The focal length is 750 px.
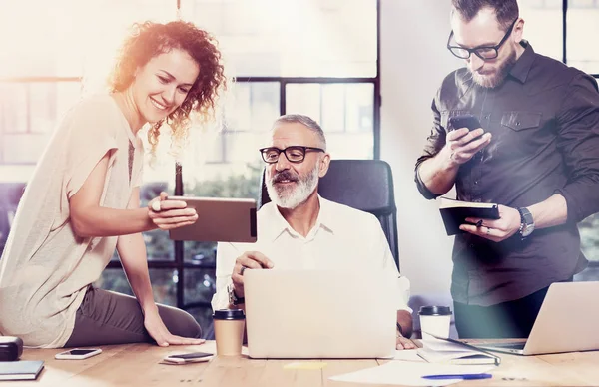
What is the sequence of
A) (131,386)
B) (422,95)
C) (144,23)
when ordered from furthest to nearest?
(422,95) > (144,23) > (131,386)

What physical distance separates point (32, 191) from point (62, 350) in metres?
0.47

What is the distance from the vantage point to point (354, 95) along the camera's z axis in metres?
4.55

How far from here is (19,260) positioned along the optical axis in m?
2.07

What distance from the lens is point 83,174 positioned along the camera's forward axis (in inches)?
79.8

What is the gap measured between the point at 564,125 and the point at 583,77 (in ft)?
0.67

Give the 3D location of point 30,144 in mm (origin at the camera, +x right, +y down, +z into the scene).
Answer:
(-1745, -321, 4859)

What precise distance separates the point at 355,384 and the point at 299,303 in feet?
0.91

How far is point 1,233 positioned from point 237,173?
1.52 m

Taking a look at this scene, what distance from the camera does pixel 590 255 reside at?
466cm

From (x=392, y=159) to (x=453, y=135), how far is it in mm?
2050

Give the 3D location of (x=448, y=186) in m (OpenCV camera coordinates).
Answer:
(0.52, -0.03, 2.63)

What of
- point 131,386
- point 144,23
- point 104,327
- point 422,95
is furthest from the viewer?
point 422,95

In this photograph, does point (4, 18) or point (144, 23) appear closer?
point (144, 23)

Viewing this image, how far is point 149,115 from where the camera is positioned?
2.31m

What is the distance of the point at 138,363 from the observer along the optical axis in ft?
5.59

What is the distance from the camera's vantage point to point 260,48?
4656 millimetres

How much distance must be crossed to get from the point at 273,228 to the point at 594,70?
2.77 metres

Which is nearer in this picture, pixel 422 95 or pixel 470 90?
pixel 470 90

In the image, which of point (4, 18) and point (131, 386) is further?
point (4, 18)

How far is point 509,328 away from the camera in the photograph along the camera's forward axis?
246cm

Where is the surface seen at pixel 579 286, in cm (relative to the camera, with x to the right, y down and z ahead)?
(63, 21, 168)

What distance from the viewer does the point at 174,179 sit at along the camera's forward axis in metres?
4.62
